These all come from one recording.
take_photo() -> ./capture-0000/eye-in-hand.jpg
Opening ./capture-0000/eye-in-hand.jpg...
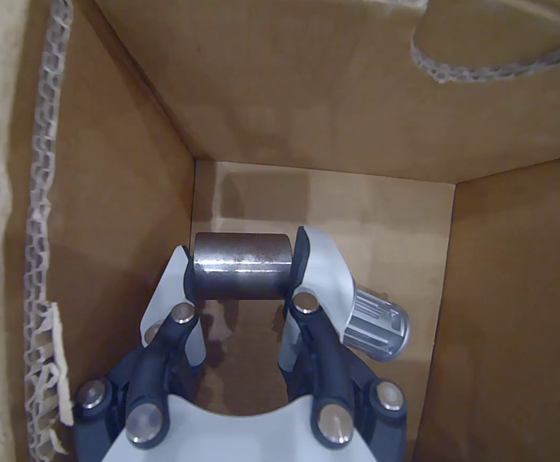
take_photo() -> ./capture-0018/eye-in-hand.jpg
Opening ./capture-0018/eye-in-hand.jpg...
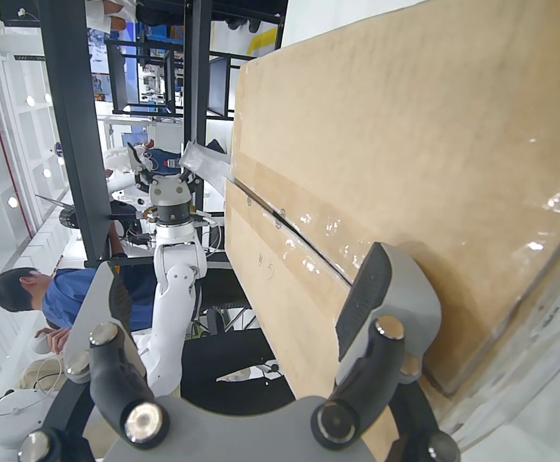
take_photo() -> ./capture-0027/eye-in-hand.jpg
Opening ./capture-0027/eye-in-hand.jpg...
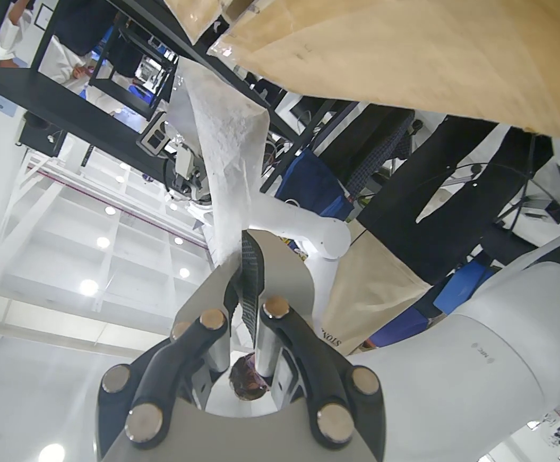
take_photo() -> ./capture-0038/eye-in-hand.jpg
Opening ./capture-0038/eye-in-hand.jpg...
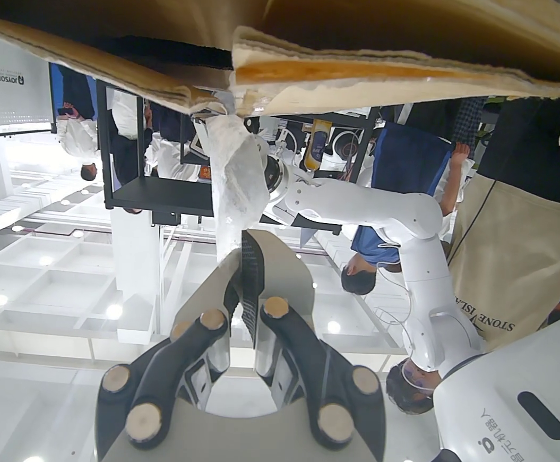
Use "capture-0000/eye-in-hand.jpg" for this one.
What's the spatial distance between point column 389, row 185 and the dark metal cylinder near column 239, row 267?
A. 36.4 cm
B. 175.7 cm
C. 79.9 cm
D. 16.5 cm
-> D
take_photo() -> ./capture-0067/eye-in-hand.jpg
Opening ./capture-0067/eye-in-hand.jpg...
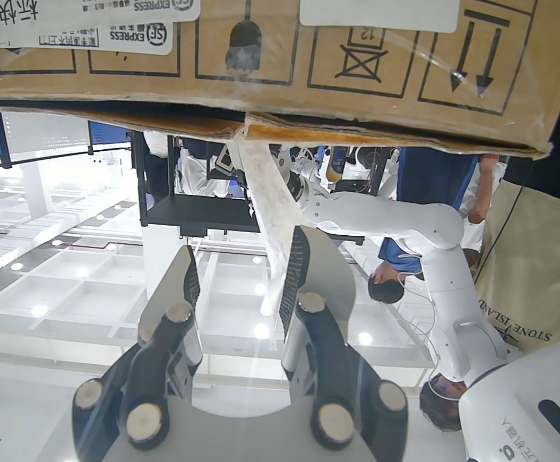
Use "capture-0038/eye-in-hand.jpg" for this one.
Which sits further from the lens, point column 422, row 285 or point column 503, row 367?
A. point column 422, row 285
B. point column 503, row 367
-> A
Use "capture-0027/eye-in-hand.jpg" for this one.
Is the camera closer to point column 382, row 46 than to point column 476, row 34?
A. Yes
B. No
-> B
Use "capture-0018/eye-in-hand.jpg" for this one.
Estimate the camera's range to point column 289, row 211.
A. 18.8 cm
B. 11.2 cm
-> A
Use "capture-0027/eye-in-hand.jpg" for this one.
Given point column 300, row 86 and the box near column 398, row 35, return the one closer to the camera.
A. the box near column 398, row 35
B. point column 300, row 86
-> A
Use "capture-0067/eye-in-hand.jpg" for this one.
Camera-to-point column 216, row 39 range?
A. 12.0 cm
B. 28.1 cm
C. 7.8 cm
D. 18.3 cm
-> C
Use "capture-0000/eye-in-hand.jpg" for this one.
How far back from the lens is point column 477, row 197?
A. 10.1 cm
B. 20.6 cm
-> B
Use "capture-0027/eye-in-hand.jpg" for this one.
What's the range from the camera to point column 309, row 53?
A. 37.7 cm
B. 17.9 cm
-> B
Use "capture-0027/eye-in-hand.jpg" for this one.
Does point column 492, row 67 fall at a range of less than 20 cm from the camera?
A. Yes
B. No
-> A
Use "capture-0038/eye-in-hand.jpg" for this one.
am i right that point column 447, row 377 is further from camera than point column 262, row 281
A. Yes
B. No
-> A
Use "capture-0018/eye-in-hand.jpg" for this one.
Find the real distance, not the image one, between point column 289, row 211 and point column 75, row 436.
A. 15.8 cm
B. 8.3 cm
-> A
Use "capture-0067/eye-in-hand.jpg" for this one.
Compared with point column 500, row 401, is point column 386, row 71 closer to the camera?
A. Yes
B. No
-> A
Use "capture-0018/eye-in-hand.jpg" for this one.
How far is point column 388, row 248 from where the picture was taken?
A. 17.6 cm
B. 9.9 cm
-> B
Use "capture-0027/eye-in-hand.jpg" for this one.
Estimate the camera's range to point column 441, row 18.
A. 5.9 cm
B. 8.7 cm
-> B
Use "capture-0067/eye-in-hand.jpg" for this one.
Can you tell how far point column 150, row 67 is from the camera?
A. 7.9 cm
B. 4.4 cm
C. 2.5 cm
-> A
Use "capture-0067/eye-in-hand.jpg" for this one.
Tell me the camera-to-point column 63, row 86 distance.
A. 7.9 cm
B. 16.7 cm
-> A
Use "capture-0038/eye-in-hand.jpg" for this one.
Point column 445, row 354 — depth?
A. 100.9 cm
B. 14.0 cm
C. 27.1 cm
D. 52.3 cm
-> D
